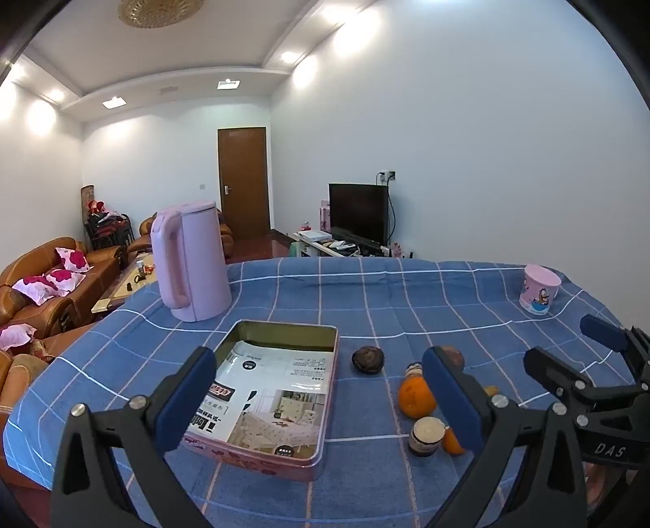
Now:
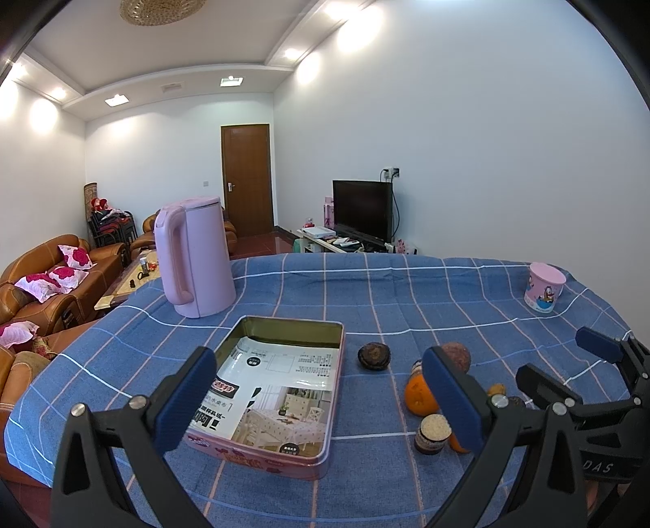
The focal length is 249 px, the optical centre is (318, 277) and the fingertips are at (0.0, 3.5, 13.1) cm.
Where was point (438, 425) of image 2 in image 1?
[430, 428]
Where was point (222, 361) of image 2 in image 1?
[219, 364]
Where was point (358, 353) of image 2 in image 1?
[352, 357]
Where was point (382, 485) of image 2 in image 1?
[375, 486]
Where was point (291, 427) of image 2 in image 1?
[286, 429]
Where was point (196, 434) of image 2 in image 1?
[193, 437]
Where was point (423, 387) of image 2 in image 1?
[416, 389]
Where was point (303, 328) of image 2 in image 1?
[297, 332]
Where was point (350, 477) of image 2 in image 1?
[344, 479]
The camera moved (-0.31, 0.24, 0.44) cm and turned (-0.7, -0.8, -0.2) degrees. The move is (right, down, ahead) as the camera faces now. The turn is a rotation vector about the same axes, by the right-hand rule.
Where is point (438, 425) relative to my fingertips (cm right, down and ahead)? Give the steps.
In image 1: (430, 428)
Lens distortion: too large to triangulate
Depth by eye ≈ 18.5 cm
Right of the camera ≈ 11.4 cm
Down from the camera ≈ 14.0 cm
Offset = (right, down, depth) - fingertips = (11.4, 14.0, 18.5) - (0.0, 3.5, 13.1) = (11.4, 10.5, 5.4) cm
Between the fingers? no
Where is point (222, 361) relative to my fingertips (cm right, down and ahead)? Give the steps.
In image 1: (219, 364)
Lens distortion: too large to triangulate
Depth by eye ≈ 29.3 cm
Right of the camera ≈ -12.4 cm
Down from the camera ≈ 10.8 cm
Offset = (right, down, depth) - fingertips = (-12.4, 10.8, 29.3) - (0.0, 3.5, 13.1) = (-12.4, 7.3, 16.2) cm
Between the fingers? no
